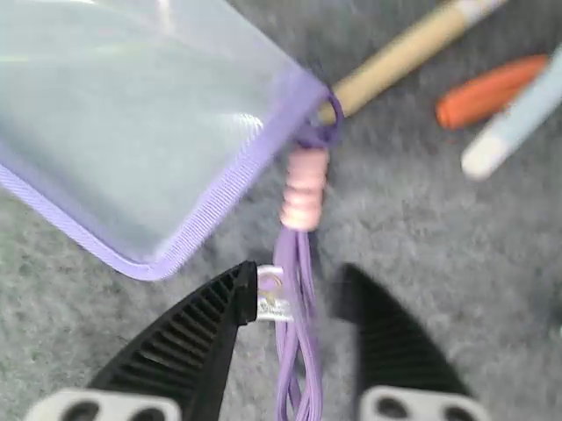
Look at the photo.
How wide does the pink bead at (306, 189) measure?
0.6 inches
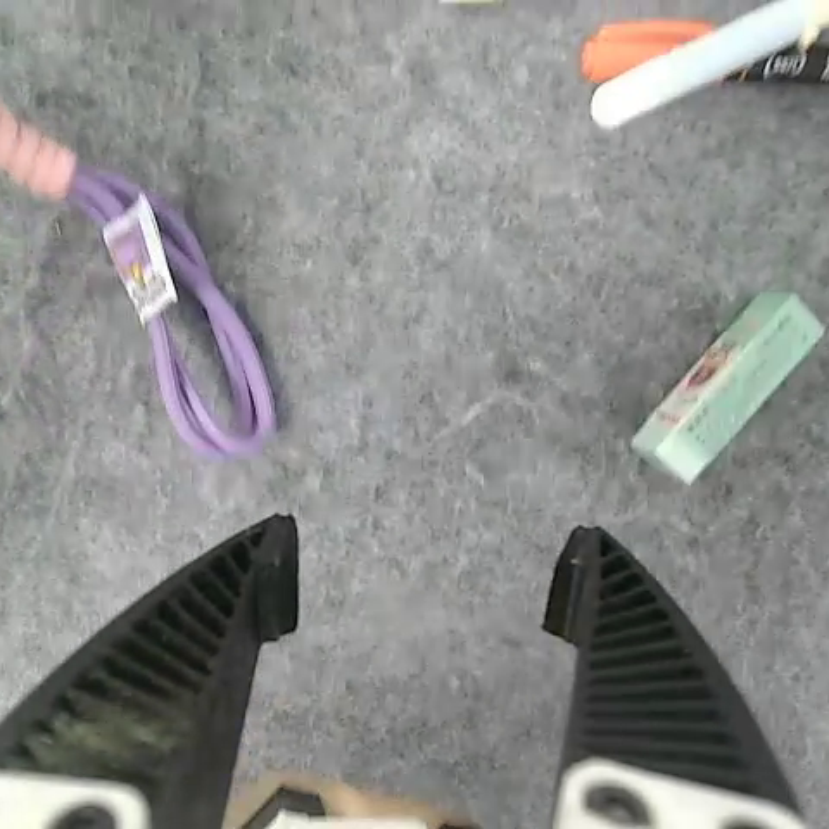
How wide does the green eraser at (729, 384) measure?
0.8 inches
